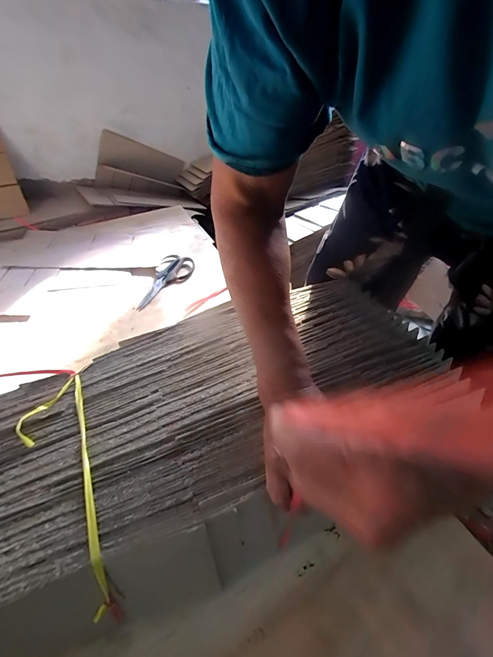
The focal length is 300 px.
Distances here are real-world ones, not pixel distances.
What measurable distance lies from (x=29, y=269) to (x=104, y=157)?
1.489 ft

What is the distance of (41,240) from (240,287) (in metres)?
0.688

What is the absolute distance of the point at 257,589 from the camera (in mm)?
329

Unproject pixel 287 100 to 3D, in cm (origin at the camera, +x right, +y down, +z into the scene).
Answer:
(2.7, -15.2, 20.1)

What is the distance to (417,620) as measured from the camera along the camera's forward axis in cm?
32.3

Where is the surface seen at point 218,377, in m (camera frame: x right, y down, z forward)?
(-0.035, 0.060, 0.368)

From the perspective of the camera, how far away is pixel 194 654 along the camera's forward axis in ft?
0.978

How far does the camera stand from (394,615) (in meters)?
0.326

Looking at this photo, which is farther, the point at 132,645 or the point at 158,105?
the point at 158,105

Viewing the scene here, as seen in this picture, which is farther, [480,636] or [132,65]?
[132,65]

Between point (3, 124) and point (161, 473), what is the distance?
93.0cm

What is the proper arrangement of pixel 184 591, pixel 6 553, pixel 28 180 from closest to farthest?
pixel 6 553, pixel 184 591, pixel 28 180

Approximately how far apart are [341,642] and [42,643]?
0.292 meters

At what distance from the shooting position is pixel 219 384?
1.184ft

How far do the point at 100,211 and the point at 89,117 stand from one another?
271mm

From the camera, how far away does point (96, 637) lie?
0.298 meters

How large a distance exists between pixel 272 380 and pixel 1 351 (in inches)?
21.75

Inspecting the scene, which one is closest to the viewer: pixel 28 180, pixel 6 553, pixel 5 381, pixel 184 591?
pixel 6 553

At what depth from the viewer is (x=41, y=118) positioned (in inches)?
31.53

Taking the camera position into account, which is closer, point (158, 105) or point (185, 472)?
point (185, 472)

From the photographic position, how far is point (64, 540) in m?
0.250

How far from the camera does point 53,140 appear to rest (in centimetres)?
83.1

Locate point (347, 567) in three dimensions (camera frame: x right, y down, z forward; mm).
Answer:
(117, 278, 351)
